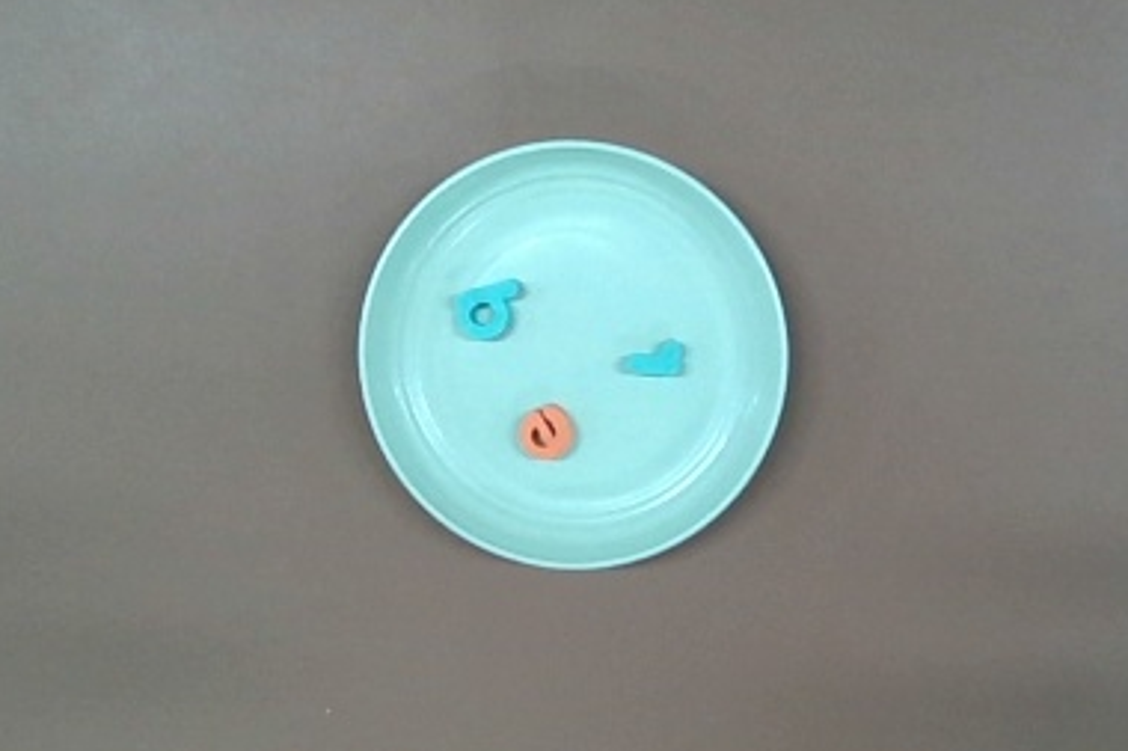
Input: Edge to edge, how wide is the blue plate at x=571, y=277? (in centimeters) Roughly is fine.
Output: Approximately 20 cm
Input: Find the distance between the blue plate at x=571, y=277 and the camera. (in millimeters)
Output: Approximately 544 mm
